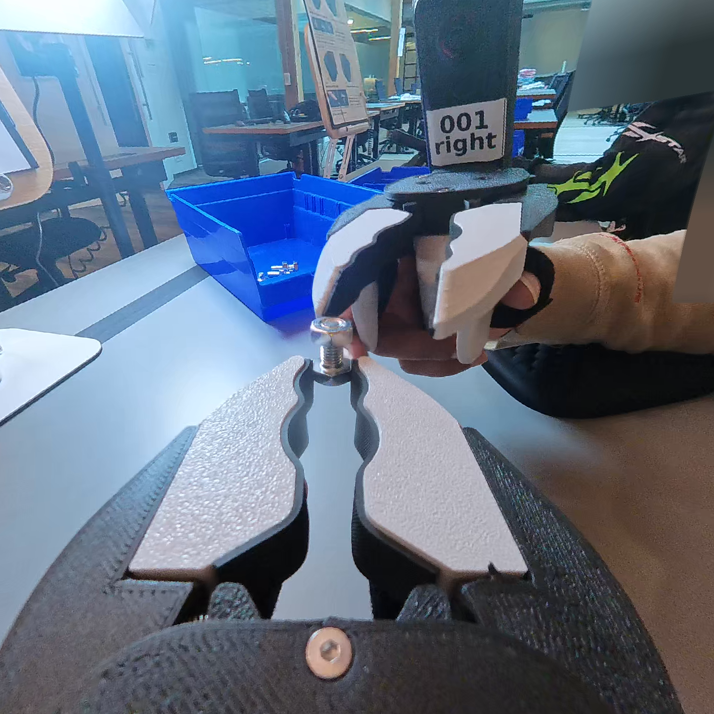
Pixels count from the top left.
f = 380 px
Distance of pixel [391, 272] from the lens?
Approx. 20.8 centimeters.
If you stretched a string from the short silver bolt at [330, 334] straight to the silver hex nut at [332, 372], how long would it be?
Approx. 1.4 centimeters.
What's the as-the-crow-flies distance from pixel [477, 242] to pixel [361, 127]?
Approx. 124.0 centimeters.
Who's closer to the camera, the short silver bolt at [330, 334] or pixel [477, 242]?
The short silver bolt at [330, 334].
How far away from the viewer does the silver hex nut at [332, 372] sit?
Approx. 13.0 centimeters.
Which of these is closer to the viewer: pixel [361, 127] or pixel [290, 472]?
Pixel [290, 472].
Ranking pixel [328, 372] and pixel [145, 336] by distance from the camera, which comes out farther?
Pixel [145, 336].
